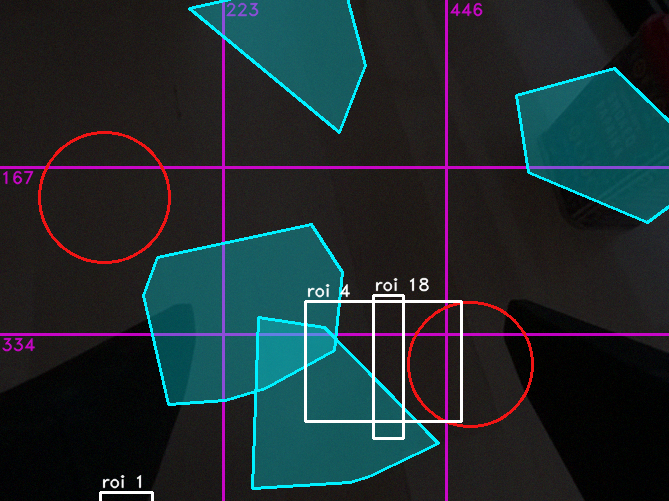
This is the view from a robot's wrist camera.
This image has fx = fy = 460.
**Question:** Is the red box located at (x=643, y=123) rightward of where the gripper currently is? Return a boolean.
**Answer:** True

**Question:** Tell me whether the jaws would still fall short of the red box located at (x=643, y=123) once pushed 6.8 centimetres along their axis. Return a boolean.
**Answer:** True

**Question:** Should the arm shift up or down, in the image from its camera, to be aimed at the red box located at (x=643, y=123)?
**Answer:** Move up in the image.

